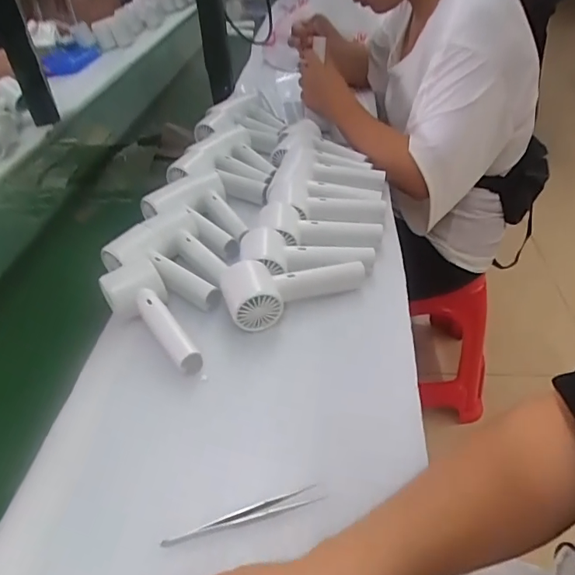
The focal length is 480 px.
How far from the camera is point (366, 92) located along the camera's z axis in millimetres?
995

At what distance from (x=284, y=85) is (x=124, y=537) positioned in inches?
36.07

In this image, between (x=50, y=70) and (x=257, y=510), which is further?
(x=50, y=70)

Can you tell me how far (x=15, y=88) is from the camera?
93.4 centimetres

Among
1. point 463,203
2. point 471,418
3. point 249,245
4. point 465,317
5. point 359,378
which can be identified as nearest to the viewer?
point 359,378

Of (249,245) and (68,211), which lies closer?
(249,245)

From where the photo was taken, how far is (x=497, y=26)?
0.677 meters

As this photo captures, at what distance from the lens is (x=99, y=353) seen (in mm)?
474

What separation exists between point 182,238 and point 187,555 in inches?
13.68

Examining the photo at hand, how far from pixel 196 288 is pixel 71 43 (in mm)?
1099

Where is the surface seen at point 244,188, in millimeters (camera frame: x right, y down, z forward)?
(-62, -142, 690)

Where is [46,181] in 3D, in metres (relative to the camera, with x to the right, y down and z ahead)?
(-0.398, -0.175, 0.797)

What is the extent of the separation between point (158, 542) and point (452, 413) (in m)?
0.979

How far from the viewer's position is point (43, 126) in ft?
3.153

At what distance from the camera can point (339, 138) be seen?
80.7 cm

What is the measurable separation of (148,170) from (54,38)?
0.622 metres

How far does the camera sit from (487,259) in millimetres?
947

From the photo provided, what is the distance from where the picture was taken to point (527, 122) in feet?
2.815

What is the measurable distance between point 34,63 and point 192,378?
0.747m

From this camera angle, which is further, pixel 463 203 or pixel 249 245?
pixel 463 203

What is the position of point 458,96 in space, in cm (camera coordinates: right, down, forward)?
(24.8, -27.7, 70.1)

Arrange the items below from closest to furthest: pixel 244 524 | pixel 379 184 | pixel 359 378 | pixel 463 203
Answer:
pixel 244 524, pixel 359 378, pixel 379 184, pixel 463 203

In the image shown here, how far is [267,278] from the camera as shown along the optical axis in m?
0.508
